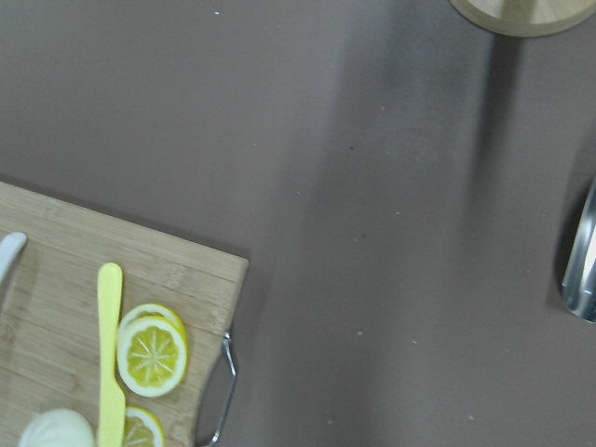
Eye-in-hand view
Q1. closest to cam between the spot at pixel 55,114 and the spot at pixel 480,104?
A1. spot at pixel 480,104

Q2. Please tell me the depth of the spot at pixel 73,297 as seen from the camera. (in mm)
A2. 376

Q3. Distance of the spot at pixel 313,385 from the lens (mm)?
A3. 353

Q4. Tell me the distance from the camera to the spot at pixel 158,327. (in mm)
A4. 344

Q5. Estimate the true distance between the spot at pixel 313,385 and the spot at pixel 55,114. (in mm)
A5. 354

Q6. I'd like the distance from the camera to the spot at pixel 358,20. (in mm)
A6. 388

